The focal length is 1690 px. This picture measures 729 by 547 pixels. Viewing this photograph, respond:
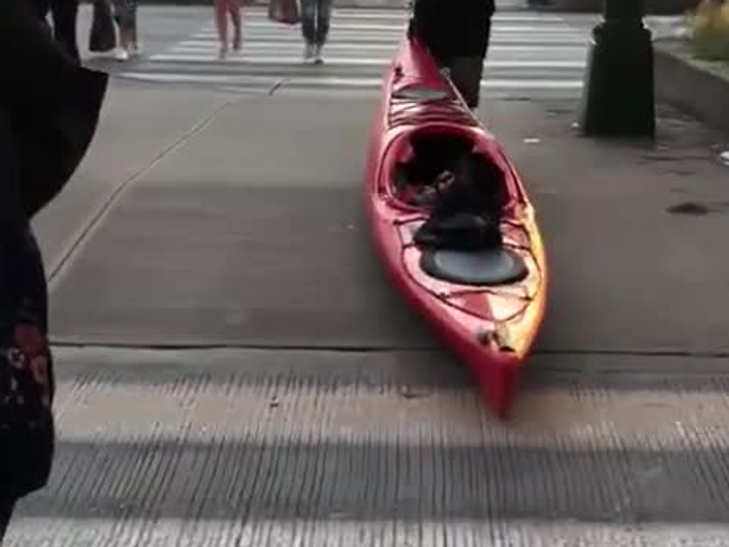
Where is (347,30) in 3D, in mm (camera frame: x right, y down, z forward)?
(-243, -3552, 24774)

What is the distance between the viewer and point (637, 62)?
453 inches

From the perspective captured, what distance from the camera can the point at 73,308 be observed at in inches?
272

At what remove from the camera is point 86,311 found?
6.87 meters

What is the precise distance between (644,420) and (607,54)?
637cm

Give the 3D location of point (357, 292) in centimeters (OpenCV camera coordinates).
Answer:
(-3, 8, 712)

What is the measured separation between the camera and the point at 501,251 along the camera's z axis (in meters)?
6.33

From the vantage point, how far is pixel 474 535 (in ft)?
14.8

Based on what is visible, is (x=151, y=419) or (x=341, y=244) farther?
(x=341, y=244)

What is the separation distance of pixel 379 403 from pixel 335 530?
1161 mm

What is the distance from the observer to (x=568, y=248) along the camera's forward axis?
7.90 meters

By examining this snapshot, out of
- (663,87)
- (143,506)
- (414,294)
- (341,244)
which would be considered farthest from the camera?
(663,87)

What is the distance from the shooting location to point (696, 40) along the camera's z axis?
13948 millimetres

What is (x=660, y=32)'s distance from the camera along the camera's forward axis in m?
23.6

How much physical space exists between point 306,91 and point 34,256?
12.7m

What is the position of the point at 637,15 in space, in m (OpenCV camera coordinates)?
(1.88, -1.78, 11.57)

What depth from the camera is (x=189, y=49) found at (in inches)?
826

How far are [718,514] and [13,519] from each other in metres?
1.94

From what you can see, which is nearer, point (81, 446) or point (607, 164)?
point (81, 446)

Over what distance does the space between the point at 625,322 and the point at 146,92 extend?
905 centimetres

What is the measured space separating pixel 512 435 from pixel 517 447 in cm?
12

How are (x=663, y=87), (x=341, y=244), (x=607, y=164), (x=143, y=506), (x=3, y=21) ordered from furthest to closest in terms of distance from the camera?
(x=663, y=87), (x=607, y=164), (x=341, y=244), (x=143, y=506), (x=3, y=21)

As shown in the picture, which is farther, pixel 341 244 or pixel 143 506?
pixel 341 244
